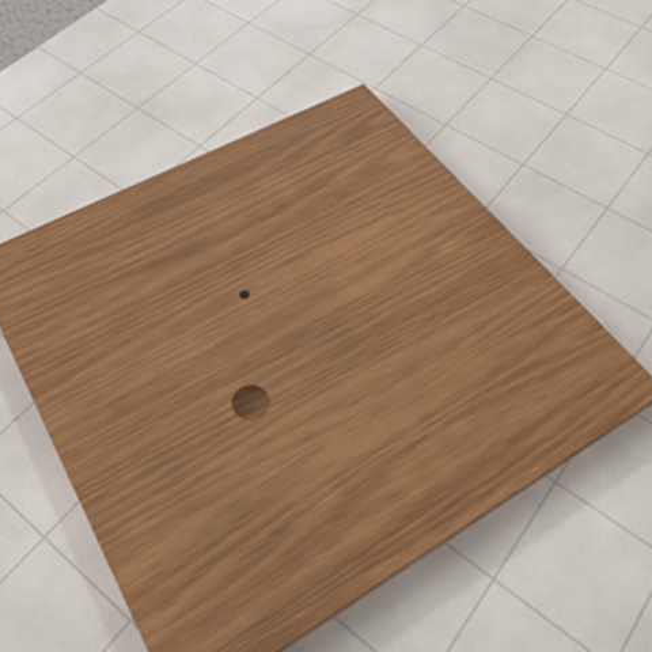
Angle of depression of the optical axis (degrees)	59
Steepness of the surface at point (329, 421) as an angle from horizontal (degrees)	0
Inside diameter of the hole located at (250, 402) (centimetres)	1.5
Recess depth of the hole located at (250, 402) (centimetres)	0.4
